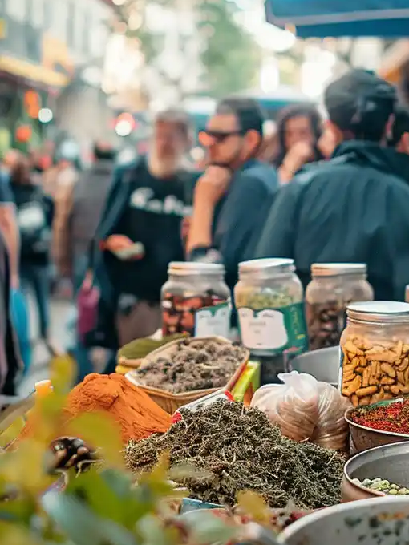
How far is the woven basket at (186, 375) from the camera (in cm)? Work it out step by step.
Endpoints: (143, 391), (242, 346)
Physical size: about 31.2 cm
Size in pixels = sqrt((242 - 143)^2 + (391 - 346)^2) = 109 px
Focal length: about 990 px
Depth = focal length * physical size / size in pixels = 990 * 31.2 / 109 = 283.4 cm
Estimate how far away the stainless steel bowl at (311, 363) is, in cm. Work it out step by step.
Endpoints: (289, 366), (340, 366)
Physical size: about 16.4 cm
Size in pixels = 340 - 289 = 51 px
Depth = focal length * physical size / size in pixels = 990 * 16.4 / 51 = 318.4 cm
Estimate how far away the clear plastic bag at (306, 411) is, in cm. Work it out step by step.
Endpoints: (251, 401), (347, 426)
Physical size: about 26.0 cm
Size in pixels = sqrt((347 - 251)^2 + (426 - 401)^2) = 99 px
Depth = focal length * physical size / size in pixels = 990 * 26.0 / 99 = 260.0 cm
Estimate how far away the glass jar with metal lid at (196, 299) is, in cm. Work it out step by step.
Endpoints: (195, 262), (195, 337)
Physical size: about 27.2 cm
Size in pixels = 337 - 262 = 75 px
Depth = focal length * physical size / size in pixels = 990 * 27.2 / 75 = 359.0 cm
